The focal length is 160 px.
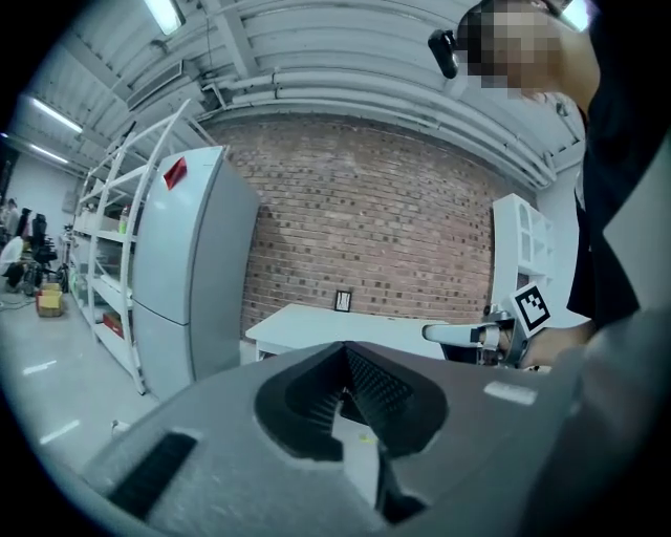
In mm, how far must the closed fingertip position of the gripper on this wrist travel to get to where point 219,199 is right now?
914

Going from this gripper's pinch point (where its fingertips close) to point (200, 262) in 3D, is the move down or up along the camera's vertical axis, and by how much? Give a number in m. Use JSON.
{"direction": "up", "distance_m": 0.069}

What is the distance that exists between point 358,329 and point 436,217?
3.676 ft

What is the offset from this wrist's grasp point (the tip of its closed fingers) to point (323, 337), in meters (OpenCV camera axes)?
(-0.076, 0.251, 0.528)

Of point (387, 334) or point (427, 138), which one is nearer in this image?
point (387, 334)

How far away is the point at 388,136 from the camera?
47.67 inches

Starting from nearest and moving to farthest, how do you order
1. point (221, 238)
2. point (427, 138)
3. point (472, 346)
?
1. point (472, 346)
2. point (221, 238)
3. point (427, 138)

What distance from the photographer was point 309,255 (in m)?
1.151

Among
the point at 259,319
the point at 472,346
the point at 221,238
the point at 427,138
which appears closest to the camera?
the point at 472,346

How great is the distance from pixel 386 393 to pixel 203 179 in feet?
3.009

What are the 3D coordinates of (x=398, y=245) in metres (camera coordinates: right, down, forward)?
(0.459, -0.155, 1.175)

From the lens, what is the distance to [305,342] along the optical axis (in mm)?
557

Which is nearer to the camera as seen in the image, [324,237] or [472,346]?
[472,346]

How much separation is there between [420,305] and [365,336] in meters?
0.698

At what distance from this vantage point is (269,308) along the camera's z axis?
1.125 meters

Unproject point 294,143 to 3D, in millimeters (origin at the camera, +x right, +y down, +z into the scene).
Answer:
(-407, -1103, 1181)

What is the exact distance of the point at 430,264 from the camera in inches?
46.39

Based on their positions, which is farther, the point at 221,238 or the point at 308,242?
the point at 308,242

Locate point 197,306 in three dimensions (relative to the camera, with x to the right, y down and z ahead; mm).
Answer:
(-694, 200, 609)

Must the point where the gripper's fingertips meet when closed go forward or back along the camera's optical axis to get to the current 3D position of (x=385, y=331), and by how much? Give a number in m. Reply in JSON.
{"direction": "forward", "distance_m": 0.682}

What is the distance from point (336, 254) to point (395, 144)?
1180 millimetres

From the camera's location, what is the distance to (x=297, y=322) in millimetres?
762

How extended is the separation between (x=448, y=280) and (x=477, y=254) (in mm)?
436

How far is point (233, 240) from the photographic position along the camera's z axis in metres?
0.853

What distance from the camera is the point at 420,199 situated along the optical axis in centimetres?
119.4

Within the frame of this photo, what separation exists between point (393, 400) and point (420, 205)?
4.686 ft

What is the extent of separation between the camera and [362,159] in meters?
1.191
